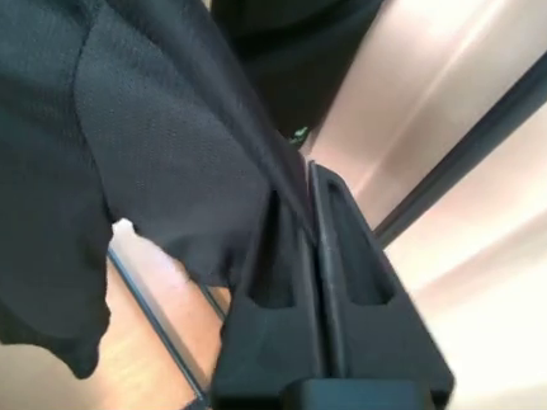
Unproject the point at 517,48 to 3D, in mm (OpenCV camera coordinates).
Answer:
(267, -171, 441)

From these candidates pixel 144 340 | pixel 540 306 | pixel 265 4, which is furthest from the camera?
pixel 144 340

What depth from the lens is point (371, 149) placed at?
71.4 cm

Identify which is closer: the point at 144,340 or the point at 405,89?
the point at 405,89

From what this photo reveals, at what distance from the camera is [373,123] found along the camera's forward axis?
67.7 centimetres

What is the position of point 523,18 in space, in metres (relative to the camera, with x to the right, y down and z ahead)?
(0.262, -0.195, 0.420)

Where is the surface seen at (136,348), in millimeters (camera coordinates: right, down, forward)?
(-352, 367, 1062)

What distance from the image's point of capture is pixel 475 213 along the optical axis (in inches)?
24.20

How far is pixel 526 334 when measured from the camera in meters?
0.654

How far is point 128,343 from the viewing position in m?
1.063

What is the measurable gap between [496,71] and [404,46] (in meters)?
0.130

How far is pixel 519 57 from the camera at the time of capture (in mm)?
443

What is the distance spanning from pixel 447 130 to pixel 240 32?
0.313 meters

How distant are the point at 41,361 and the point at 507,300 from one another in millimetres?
1012

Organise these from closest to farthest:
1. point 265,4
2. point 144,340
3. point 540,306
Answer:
point 265,4, point 540,306, point 144,340

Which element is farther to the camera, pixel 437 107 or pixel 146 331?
pixel 146 331

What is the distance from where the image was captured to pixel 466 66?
1.634 ft

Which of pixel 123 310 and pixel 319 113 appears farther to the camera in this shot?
pixel 123 310

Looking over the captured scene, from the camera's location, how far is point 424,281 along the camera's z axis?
0.778 meters

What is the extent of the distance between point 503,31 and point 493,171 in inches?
7.24

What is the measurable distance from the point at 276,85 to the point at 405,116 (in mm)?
210

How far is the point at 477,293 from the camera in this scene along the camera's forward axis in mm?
691

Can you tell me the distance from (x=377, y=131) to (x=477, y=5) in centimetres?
25.3
